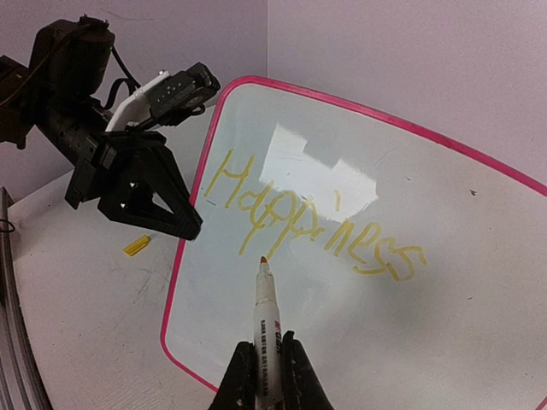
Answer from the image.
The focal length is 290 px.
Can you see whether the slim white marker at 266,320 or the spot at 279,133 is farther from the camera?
The spot at 279,133

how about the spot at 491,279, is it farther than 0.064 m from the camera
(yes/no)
Yes

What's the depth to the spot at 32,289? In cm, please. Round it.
About 34 cm

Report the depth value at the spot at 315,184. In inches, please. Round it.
About 7 in

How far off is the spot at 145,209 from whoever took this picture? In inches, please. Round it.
About 9 in

